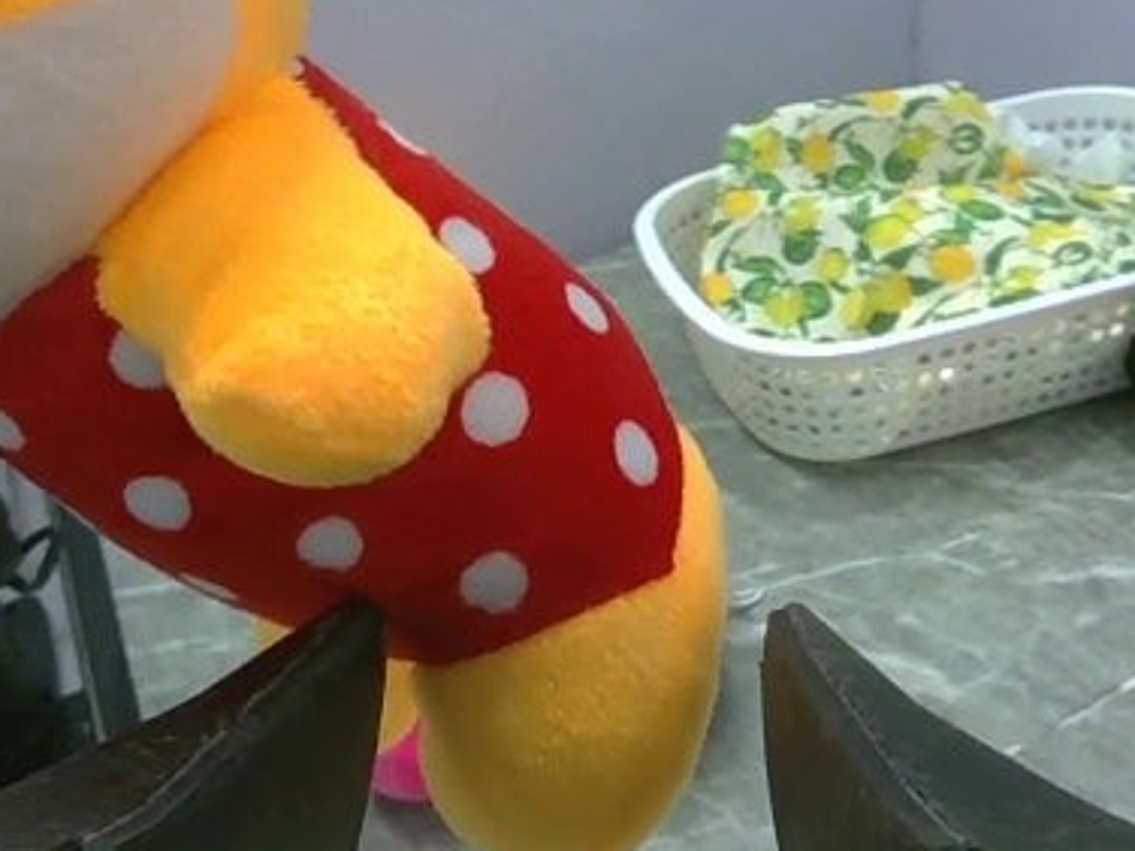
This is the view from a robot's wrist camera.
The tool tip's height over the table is 278 mm.
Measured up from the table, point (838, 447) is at 19 mm.
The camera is 381 mm above the table.
